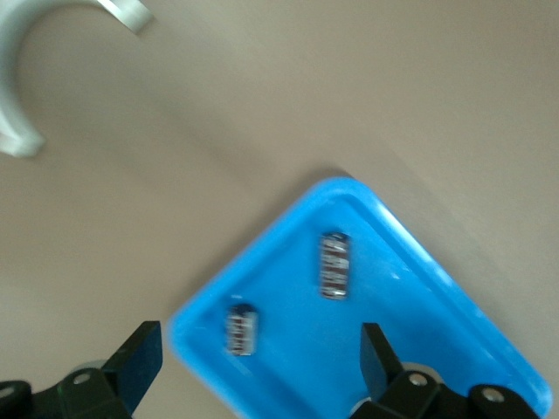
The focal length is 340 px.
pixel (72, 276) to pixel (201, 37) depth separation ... 2.5 in
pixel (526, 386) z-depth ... 13.2 in
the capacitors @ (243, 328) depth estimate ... 13.5 in
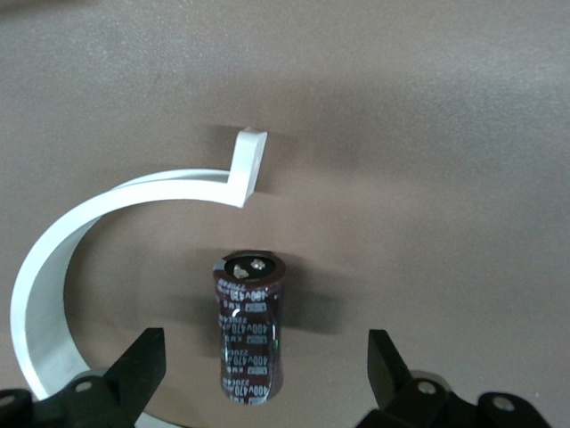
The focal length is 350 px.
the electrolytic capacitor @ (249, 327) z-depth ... 5.4 in
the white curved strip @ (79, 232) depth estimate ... 5.4 in
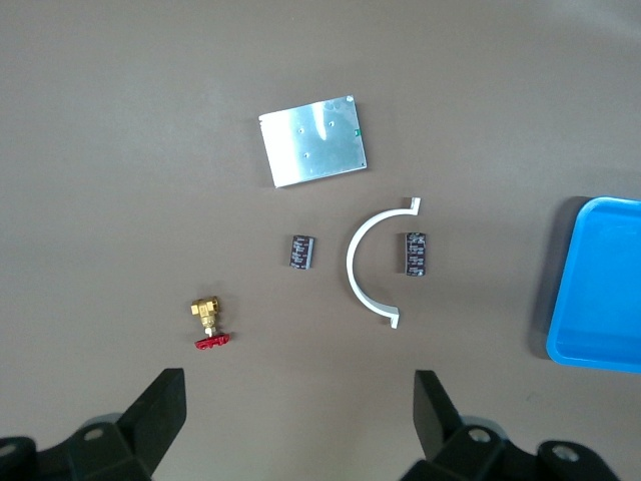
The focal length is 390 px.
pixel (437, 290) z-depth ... 23.9 in
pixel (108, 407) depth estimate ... 25.1 in
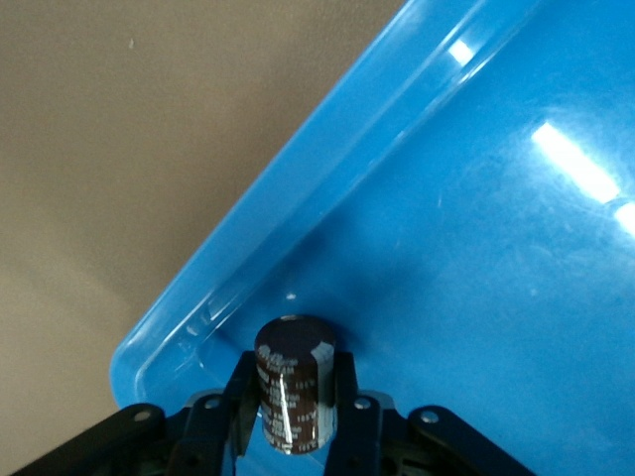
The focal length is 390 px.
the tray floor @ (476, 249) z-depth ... 5.1 in
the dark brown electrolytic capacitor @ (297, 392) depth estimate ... 5.3 in
